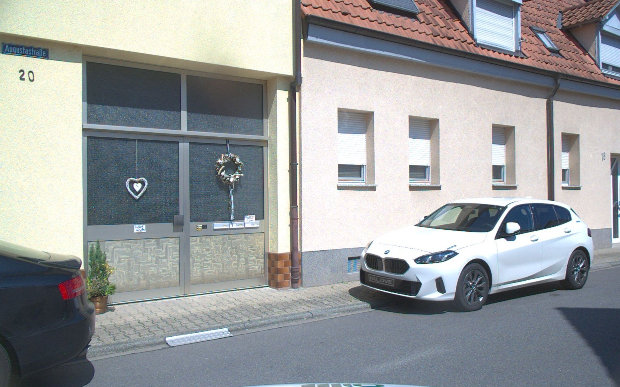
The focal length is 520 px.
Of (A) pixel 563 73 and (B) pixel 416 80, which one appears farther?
(A) pixel 563 73

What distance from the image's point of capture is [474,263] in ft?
23.2

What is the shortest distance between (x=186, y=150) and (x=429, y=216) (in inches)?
161

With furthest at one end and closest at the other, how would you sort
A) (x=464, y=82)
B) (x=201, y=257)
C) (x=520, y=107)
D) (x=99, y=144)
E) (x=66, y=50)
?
(x=520, y=107)
(x=464, y=82)
(x=201, y=257)
(x=99, y=144)
(x=66, y=50)

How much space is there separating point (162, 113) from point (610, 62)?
12.7 metres

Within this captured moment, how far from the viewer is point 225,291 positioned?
8.09 m

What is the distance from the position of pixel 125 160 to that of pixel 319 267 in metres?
3.47

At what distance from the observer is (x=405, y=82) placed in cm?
986

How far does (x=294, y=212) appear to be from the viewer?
27.8 ft

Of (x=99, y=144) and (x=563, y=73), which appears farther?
(x=563, y=73)

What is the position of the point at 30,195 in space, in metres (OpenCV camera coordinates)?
(-3.47, 0.06, 6.36)

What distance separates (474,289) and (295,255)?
9.34ft

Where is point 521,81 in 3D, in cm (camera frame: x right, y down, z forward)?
(471, -238, 1192)

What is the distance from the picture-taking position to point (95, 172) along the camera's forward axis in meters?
7.05

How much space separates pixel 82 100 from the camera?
22.3 feet

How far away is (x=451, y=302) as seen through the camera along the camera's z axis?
7.04m

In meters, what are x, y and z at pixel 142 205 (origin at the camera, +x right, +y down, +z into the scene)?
(-2.45, 0.21, 7.40)

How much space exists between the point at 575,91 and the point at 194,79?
10.1 m

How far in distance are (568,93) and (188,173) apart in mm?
10048

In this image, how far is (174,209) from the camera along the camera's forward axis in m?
7.65

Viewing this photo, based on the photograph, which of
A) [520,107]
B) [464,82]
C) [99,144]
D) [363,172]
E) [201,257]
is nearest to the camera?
[99,144]

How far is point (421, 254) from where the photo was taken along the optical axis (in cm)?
703

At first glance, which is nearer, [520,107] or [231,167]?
[231,167]
